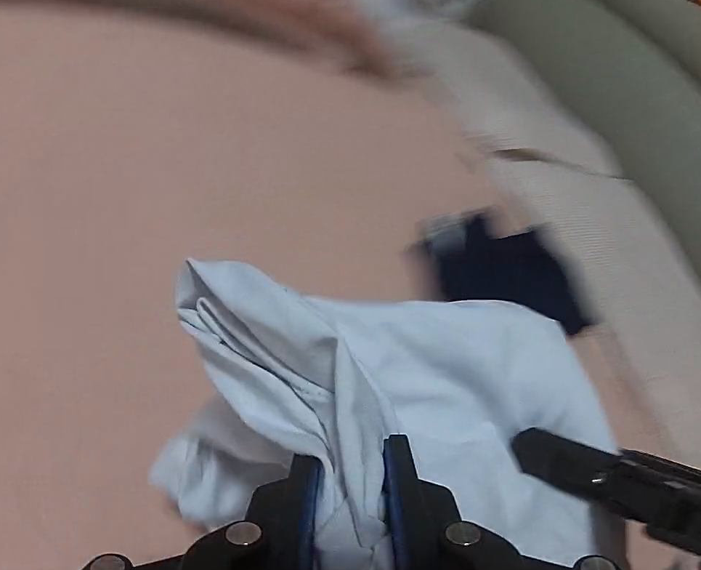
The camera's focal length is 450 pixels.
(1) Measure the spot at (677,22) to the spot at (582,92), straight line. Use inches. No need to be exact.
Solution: 13 in.
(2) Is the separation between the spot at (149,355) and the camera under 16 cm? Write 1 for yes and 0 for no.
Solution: 0
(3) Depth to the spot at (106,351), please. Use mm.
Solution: 306 mm.
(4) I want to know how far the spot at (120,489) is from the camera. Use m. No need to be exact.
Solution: 0.25 m.
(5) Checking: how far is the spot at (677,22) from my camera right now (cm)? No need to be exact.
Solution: 69 cm.
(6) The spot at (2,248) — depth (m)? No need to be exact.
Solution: 0.31 m.
